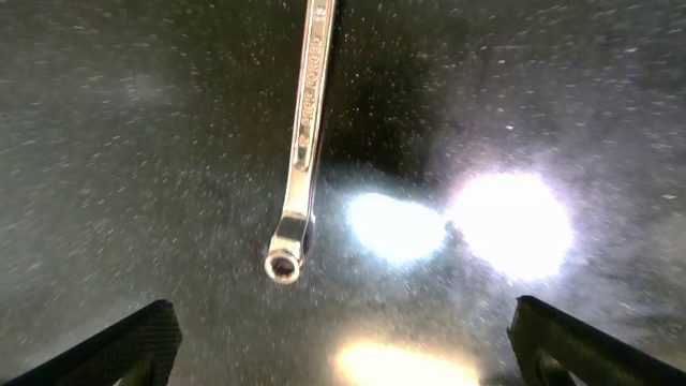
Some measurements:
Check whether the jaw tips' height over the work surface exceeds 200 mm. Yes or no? no
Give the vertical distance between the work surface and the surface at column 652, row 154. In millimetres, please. roughly 0 mm
